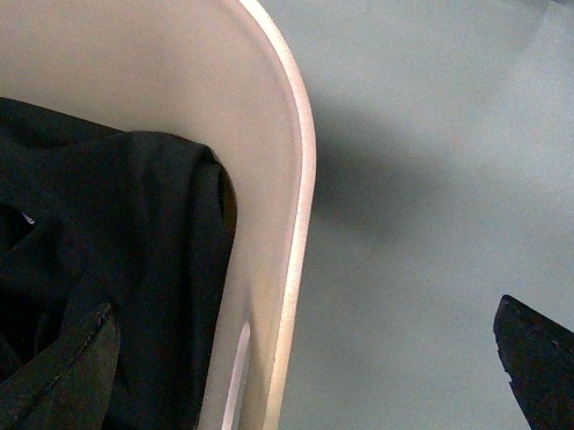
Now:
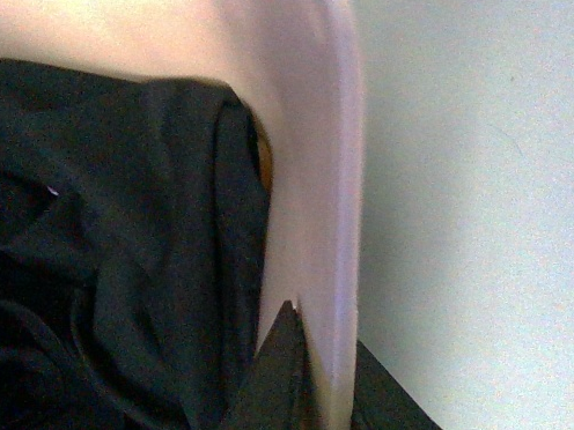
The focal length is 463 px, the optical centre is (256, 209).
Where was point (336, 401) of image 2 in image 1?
moved
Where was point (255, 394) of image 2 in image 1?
on the gripper
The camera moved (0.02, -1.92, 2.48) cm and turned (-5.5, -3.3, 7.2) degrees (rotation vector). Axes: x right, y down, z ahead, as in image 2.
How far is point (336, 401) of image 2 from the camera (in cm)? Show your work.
Same point in image 1: it moved, so can't triangulate
Depth ≈ 7.3 cm
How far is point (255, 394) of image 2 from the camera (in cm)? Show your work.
Same point in image 1: it moves with the camera, so can't triangulate
Depth ≈ 6.8 cm
